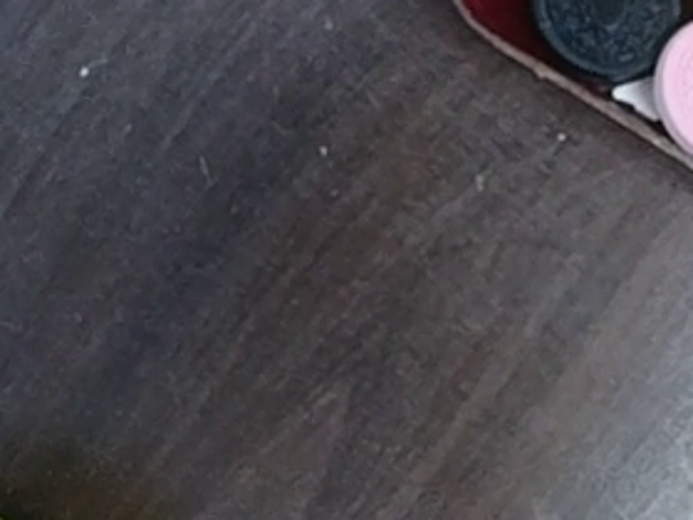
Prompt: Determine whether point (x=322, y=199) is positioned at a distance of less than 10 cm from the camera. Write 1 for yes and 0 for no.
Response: 0

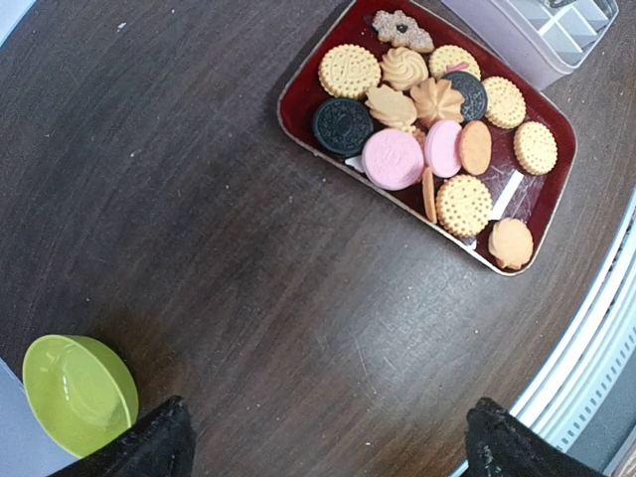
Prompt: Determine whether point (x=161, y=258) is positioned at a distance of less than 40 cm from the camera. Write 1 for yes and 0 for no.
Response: 1

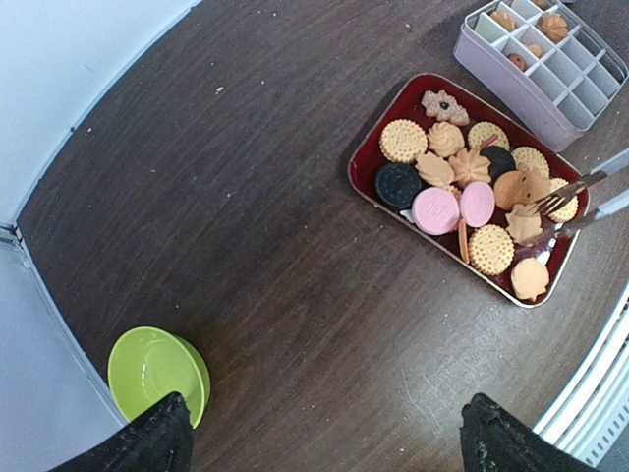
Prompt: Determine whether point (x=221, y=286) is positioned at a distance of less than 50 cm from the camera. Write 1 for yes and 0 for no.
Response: 1

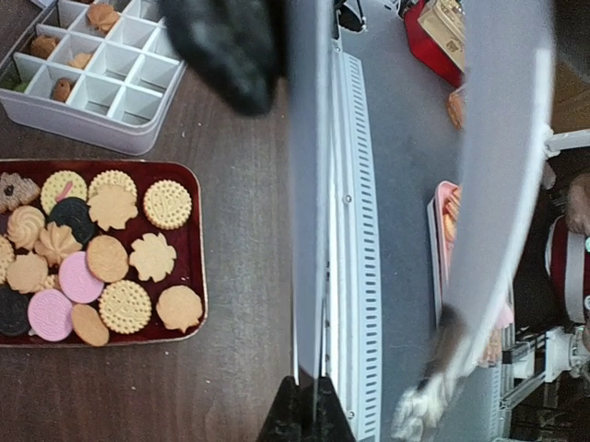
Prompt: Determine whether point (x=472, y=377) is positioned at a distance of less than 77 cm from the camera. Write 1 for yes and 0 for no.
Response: 1

